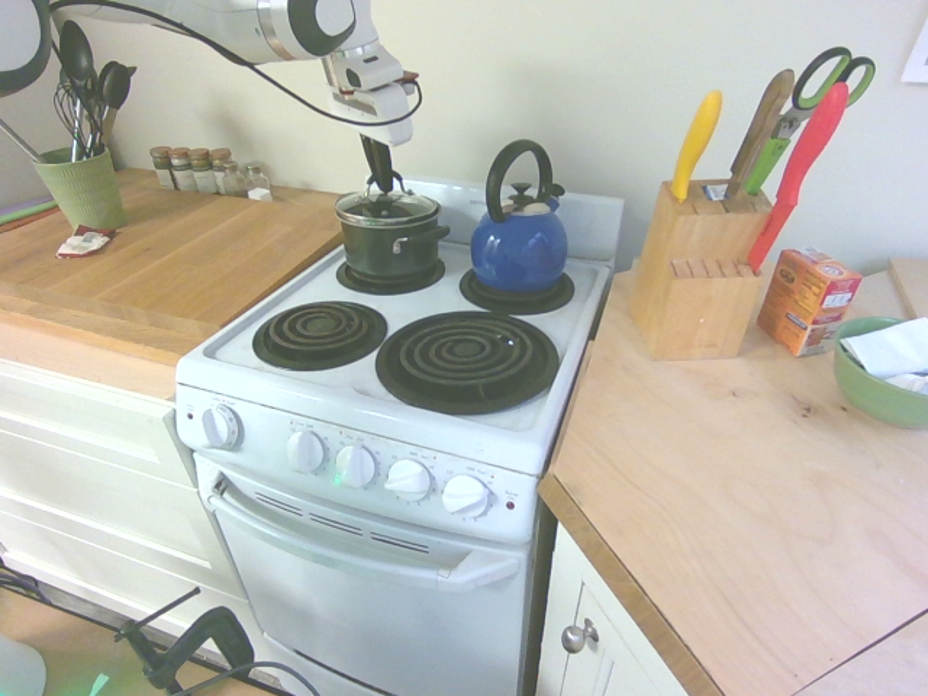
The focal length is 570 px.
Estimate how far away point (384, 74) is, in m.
0.745
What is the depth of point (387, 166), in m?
0.884
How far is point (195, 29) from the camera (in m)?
0.665
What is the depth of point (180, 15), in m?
0.634
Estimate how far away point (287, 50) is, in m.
0.688
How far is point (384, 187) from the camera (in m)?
0.904
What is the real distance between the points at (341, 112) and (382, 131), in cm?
12.9
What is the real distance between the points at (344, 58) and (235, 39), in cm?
13.5
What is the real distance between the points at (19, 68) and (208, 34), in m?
0.364
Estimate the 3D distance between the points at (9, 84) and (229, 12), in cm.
38.0
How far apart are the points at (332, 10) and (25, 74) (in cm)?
38.9
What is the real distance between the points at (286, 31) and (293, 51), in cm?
2.8
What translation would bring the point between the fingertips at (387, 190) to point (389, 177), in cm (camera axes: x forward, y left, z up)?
-2.1, -0.5, 1.5
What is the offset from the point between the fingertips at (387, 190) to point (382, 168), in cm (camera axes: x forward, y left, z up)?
-3.8, 0.4, 2.3
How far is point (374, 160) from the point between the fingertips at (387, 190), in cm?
5.7
